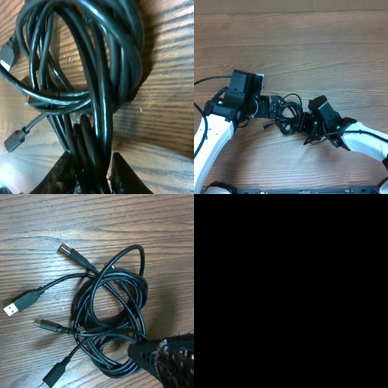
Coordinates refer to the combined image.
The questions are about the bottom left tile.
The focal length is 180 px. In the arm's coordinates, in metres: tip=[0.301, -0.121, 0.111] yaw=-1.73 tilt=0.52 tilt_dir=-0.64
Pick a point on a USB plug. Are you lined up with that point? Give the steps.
USB plug: at (13, 308)
Spot straight below the gripper: (48, 318)
Error right in the picture ≈ -0.040 m
Error up in the picture ≈ 0.013 m
Picture right, in the arm's axes = (cos(yaw), sin(yaw)) = (cos(-1.73), sin(-1.73)) = (-0.159, -0.987)
Picture up, in the arm's axes = (-sin(yaw), cos(yaw)) = (0.987, -0.159)
Move = error right × picture right + error up × picture up = -0.040 × (-0.159, -0.987) + 0.013 × (0.987, -0.159) = (0.019, 0.037) m
Goal = tip + move = (0.301, -0.121) + (0.019, 0.037) = (0.320, -0.084) m
Length of the move = √(0.019² + 0.037²) = 0.042 m
Lined up (within 0.02 m)? 0.042 ≥ 0.02, so no
